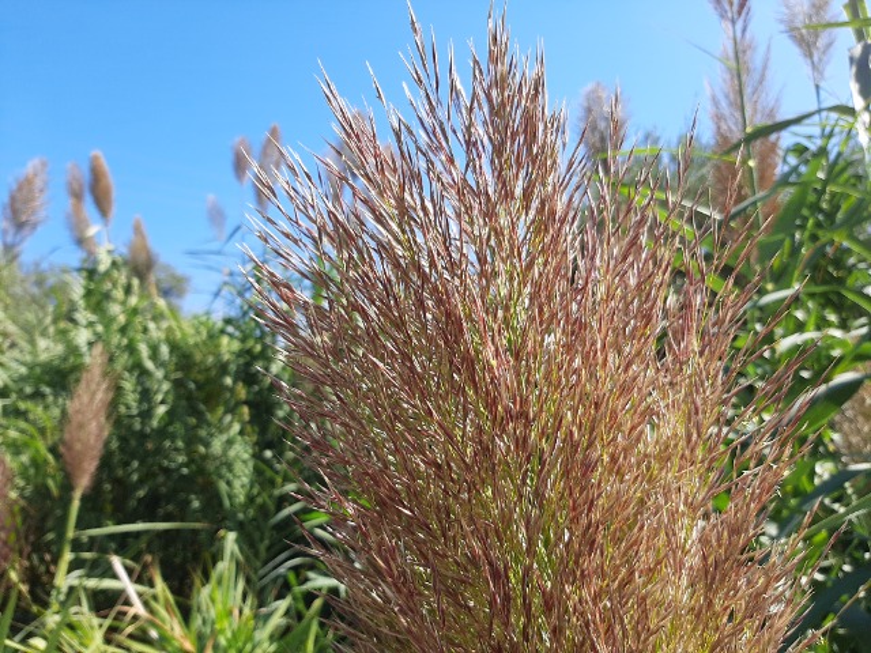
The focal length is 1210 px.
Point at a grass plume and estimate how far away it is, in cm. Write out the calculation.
Pixel: (85, 446)
Edge pixels: (55, 604), (101, 346)
Size in the image = sqrt((101 - 55)**2 + (604 - 346)**2) = 262 px
Actual size ~ 72.2 cm
Depth = focal length * actual size / size in the image = 1210 * 72.2 / 262 = 333.4 cm
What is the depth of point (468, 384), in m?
1.829
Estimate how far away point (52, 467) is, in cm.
418.1
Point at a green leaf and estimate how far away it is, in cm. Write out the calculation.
Pixel: (788, 124)
Edge pixels: (723, 153), (851, 106)
Size in the image = sqrt((851 - 723)**2 + (153 - 106)**2) = 136 px
Actual size ~ 29.1 cm
Depth = focal length * actual size / size in the image = 1210 * 29.1 / 136 = 258.9 cm
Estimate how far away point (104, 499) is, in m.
4.278
